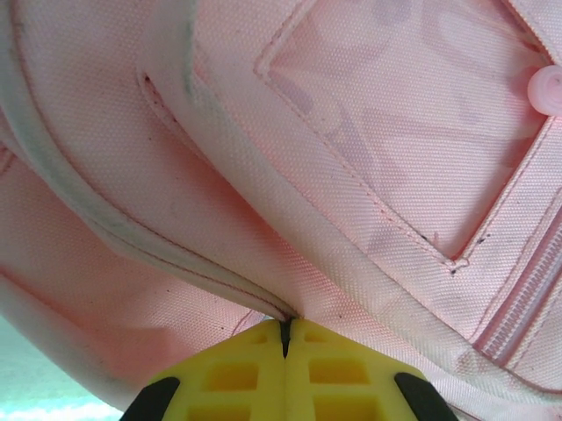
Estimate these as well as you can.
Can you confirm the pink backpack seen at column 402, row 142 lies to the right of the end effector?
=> yes
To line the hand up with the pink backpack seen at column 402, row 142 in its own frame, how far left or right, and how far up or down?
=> You'd move 3 centimetres right and 5 centimetres up.
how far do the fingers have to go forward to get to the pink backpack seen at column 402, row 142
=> Around 3 centimetres forward.
